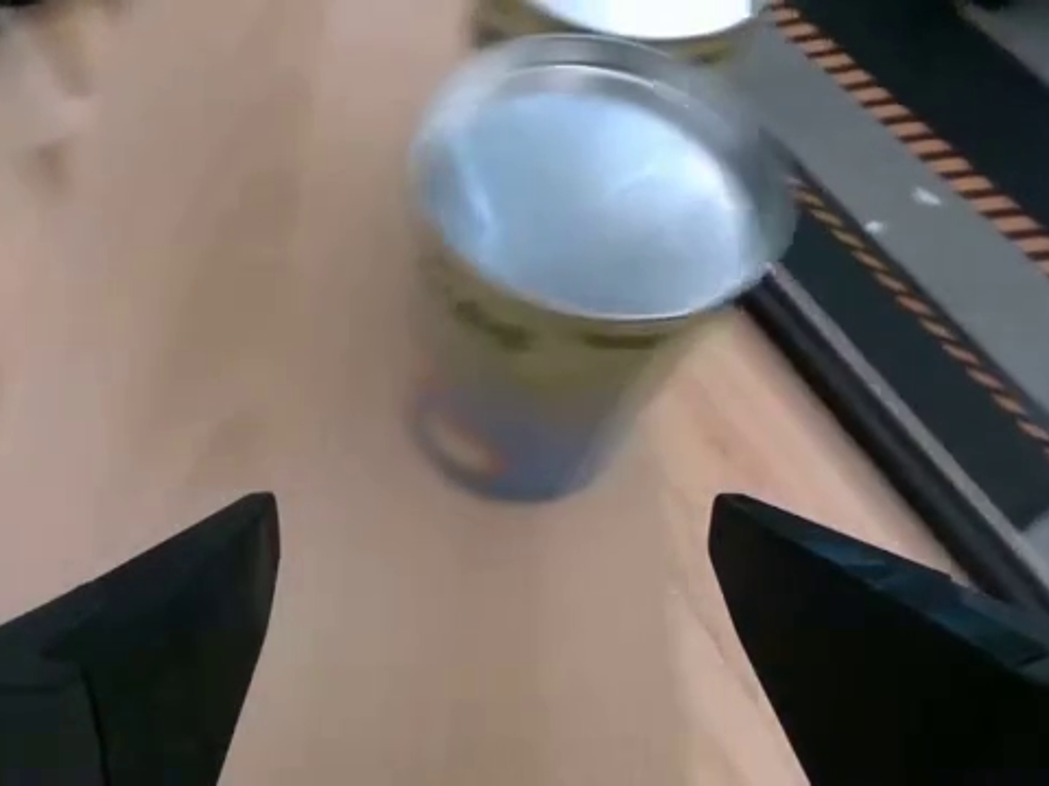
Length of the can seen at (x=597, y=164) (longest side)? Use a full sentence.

The estimate for the length of the can seen at (x=597, y=164) is 4.5 in.

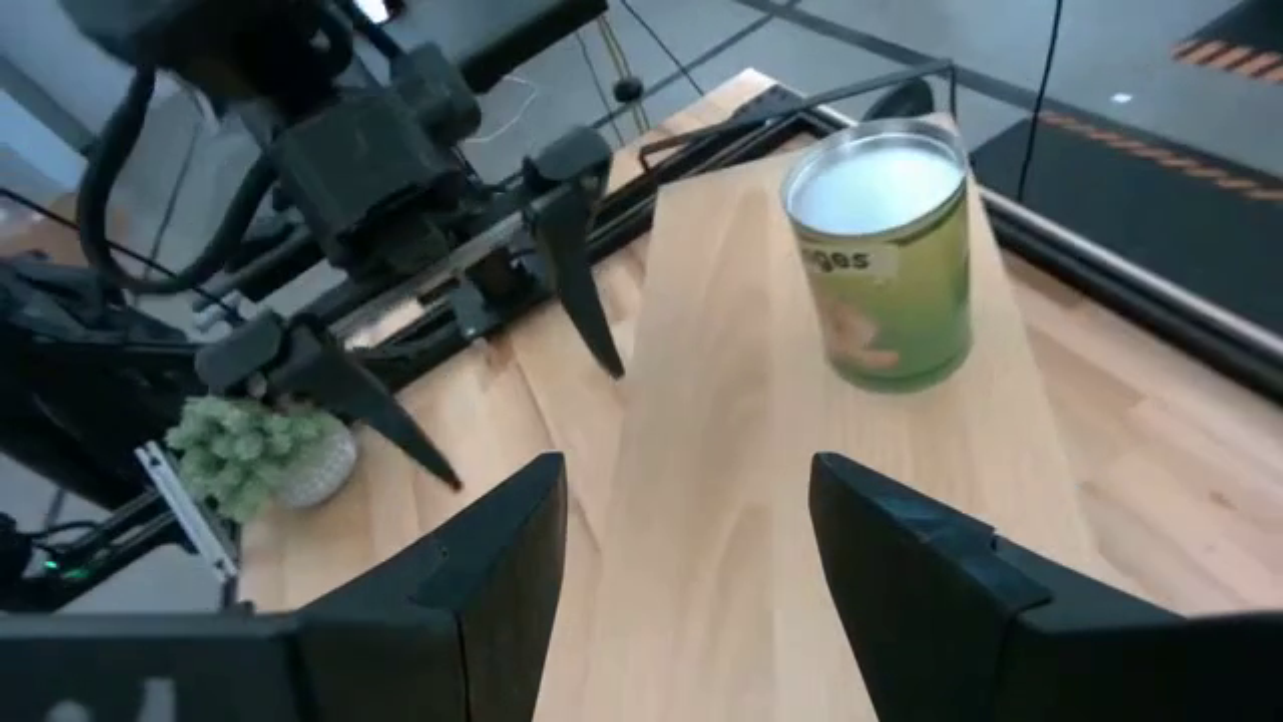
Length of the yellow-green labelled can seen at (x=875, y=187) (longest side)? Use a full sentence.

The estimate for the length of the yellow-green labelled can seen at (x=875, y=187) is 4.6 in.

